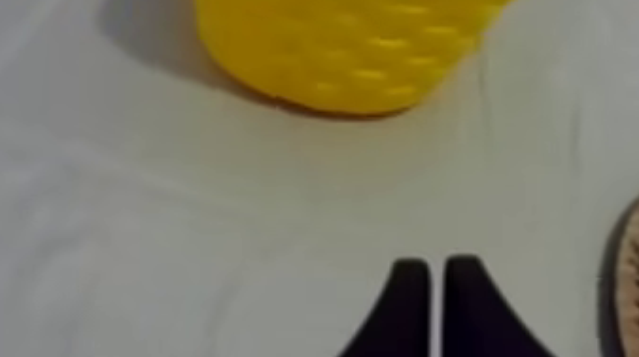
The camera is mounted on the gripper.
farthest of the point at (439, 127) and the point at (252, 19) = point at (439, 127)
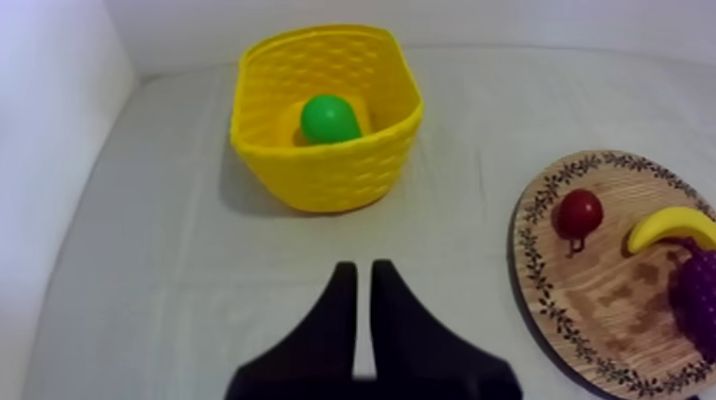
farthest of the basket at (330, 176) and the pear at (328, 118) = pear
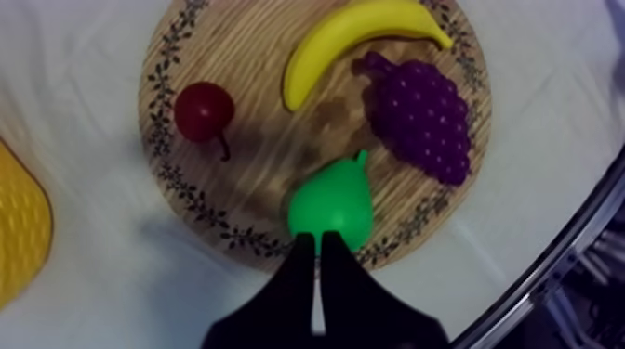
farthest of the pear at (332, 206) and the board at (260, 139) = board
